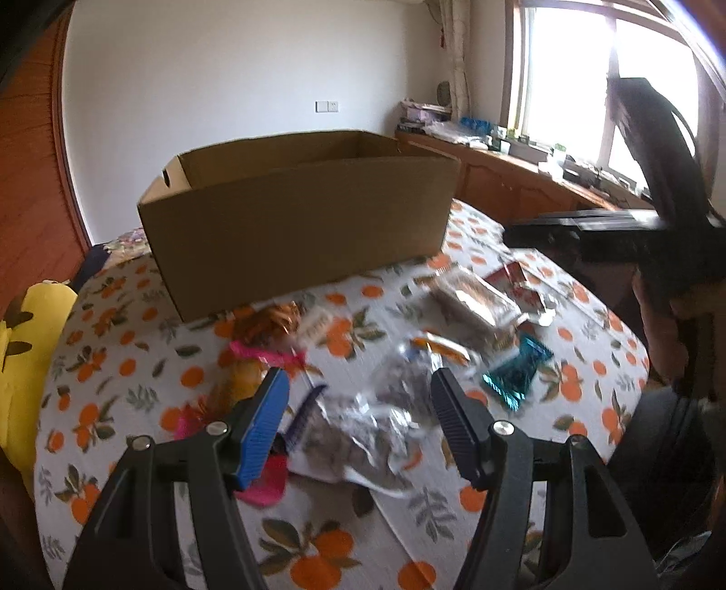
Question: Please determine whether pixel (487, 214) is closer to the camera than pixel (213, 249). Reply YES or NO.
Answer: NO.

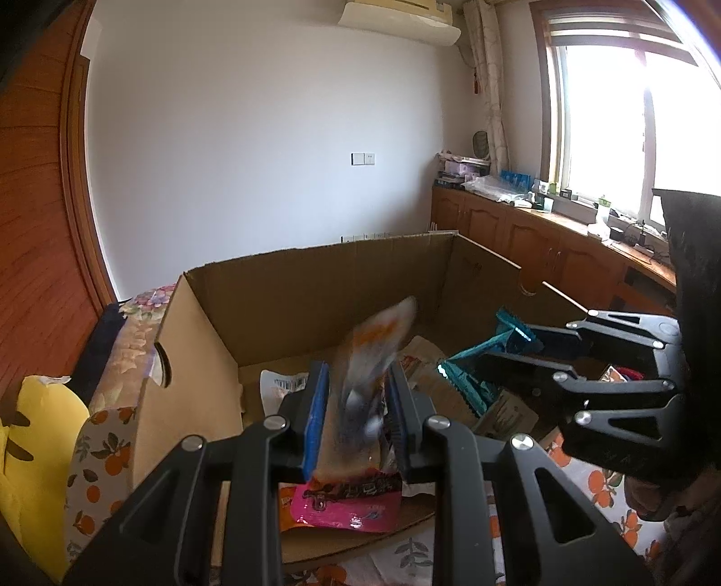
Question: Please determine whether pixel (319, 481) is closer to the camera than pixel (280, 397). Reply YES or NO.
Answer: YES.

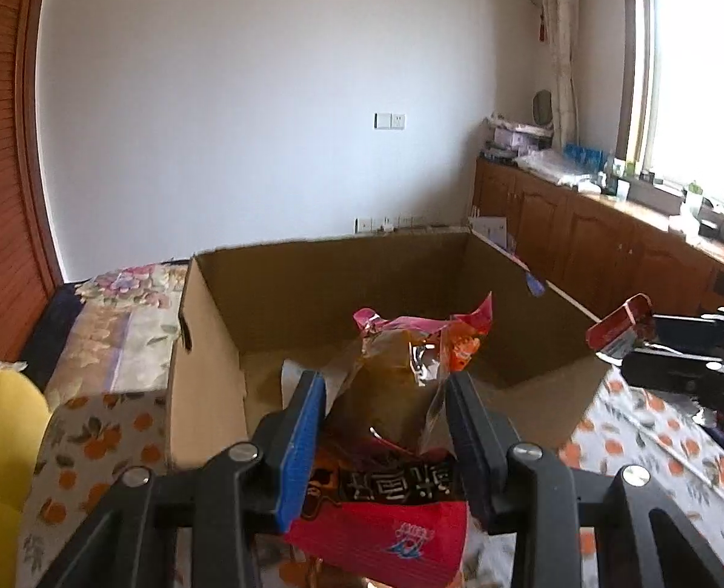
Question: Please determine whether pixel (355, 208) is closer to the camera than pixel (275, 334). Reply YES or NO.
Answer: NO.

